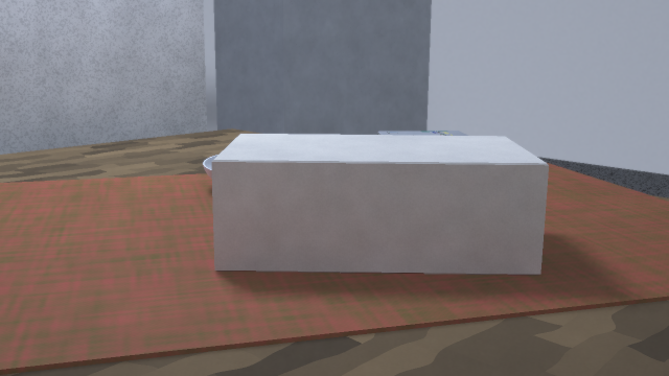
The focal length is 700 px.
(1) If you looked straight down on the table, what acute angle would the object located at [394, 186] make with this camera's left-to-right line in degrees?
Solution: 1
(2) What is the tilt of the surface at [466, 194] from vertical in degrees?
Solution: 0
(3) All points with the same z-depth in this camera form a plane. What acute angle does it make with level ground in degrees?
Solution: 78
